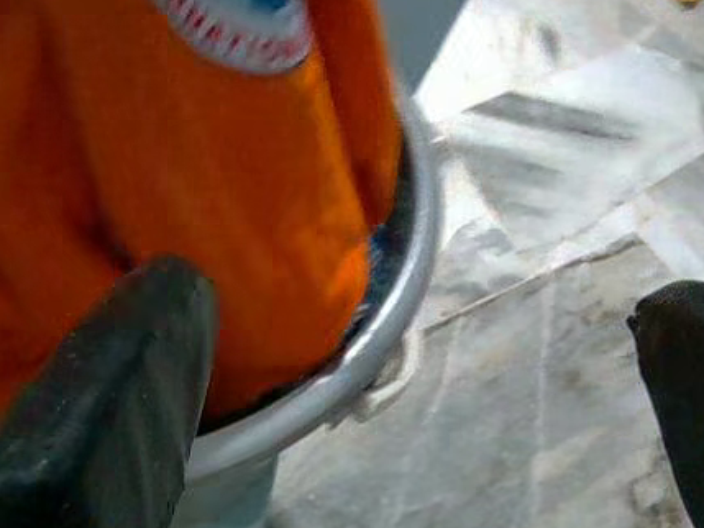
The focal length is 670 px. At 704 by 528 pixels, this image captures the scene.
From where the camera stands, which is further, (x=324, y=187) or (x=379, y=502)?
(x=379, y=502)

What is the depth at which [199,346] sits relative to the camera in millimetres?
94

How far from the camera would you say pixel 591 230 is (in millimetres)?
1100

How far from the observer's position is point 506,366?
36.69 inches

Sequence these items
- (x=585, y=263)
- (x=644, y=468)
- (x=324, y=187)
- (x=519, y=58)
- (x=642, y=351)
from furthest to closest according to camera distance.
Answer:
(x=519, y=58) → (x=585, y=263) → (x=644, y=468) → (x=324, y=187) → (x=642, y=351)

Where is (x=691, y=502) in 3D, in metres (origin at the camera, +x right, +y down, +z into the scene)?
(0.045, 0.032, 0.085)

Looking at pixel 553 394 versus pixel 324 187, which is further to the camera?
pixel 553 394

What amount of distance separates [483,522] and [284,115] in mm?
741

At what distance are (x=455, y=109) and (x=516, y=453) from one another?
2.013 feet

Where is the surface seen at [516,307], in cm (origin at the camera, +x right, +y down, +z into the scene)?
(24.6, 6.6, 98.8)

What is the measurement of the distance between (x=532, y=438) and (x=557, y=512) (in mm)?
99

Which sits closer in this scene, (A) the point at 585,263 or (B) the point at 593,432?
(B) the point at 593,432

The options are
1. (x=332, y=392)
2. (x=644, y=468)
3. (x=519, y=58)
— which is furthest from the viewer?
(x=519, y=58)

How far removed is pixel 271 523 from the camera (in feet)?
2.476

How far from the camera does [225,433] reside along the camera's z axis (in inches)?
8.87

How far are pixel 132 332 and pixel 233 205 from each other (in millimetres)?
121

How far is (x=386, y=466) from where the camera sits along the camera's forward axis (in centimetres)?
81.9

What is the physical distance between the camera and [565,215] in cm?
110.4

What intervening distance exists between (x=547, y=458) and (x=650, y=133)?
711 millimetres

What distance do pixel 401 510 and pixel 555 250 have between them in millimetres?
498

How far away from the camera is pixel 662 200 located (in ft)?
3.838

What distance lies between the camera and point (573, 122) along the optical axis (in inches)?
48.38

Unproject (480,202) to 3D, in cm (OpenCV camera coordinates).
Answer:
(20.8, -9.9, 108.2)
